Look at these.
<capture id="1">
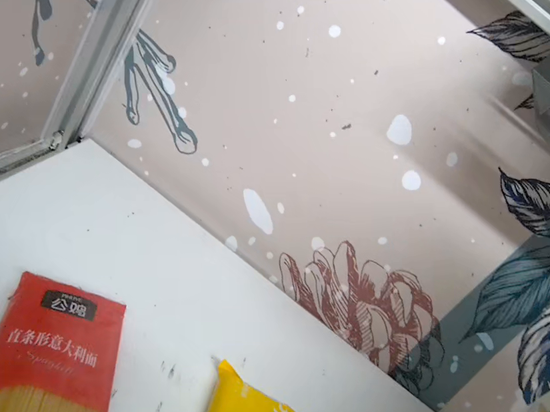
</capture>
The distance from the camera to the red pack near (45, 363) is 29 centimeters.
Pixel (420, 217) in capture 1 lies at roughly 59 centimeters from the camera.
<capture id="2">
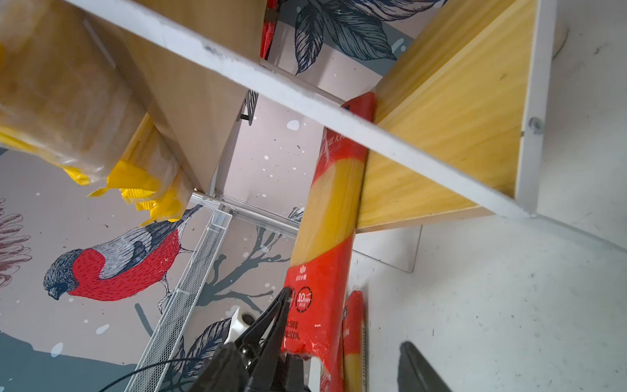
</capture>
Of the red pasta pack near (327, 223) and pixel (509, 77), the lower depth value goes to pixel (509, 77).
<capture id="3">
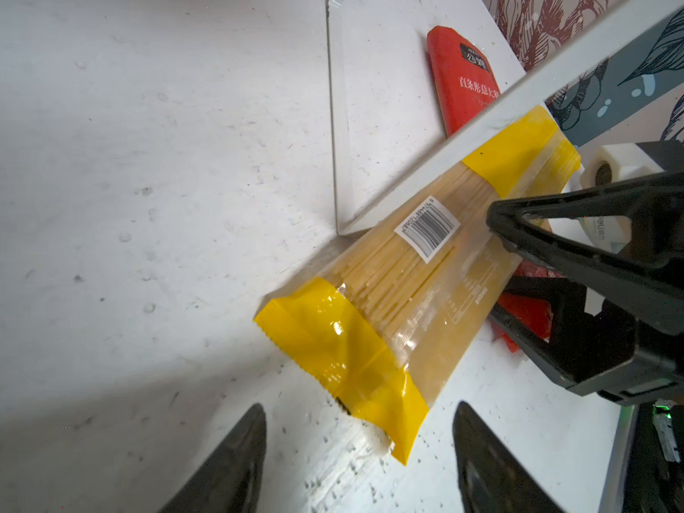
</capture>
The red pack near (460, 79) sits 26 centimeters from the camera.
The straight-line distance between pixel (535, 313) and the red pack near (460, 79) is 20 centimeters.
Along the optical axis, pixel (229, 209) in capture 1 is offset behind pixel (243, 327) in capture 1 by 12 centimeters.
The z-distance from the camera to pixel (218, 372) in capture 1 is 43 centimeters.
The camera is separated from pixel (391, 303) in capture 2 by 43 centimeters.
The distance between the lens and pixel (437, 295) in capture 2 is 34 centimeters.
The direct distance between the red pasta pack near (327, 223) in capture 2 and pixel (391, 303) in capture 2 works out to 24 centimeters.
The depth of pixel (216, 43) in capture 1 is 55 centimeters.
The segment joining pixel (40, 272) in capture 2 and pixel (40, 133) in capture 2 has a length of 78 centimeters.
